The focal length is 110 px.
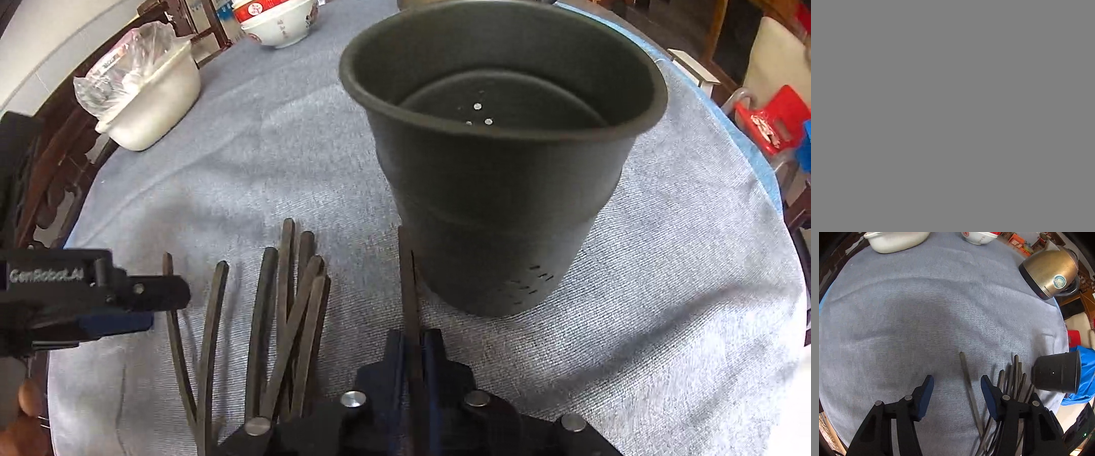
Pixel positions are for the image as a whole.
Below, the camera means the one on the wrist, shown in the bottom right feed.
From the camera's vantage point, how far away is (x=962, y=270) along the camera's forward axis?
0.15 meters

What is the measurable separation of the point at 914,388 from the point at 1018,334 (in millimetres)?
177

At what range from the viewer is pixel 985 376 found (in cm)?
10.9

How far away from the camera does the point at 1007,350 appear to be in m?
0.15

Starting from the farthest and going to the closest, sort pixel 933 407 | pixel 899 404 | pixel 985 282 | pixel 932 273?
pixel 985 282, pixel 932 273, pixel 933 407, pixel 899 404

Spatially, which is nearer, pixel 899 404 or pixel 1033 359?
pixel 899 404

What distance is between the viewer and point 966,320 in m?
0.14

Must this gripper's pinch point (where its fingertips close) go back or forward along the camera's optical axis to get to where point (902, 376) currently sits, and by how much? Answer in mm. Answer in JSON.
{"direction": "back", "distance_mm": 23}

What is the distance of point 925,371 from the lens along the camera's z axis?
11.6 cm

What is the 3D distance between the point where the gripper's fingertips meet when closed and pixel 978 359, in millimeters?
36

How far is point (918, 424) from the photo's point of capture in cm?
10.3

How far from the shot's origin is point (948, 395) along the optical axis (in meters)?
0.12

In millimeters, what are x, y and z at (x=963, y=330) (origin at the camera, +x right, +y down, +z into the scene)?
(9, -25, 133)

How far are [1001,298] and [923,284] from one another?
13.3 centimetres

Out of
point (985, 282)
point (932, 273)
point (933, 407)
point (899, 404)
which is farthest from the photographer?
point (985, 282)

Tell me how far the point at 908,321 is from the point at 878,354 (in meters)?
0.06

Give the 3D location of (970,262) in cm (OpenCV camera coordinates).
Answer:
(2.9, -17.8, 15.8)

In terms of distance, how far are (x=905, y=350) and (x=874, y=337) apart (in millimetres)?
48

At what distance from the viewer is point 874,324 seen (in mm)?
104

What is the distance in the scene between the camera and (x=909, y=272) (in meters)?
0.12

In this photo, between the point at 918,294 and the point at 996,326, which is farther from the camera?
the point at 996,326

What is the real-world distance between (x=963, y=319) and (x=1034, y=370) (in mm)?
165

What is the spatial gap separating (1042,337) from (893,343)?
28.1 centimetres

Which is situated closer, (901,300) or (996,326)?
(901,300)

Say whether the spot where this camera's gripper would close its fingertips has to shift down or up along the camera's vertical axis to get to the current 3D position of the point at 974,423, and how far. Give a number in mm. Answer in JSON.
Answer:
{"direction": "down", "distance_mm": 68}

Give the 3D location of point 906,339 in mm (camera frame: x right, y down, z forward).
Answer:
(-59, -13, 114)

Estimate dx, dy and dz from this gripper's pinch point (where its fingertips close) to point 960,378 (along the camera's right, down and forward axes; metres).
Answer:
(0.005, 0.000, -0.006)
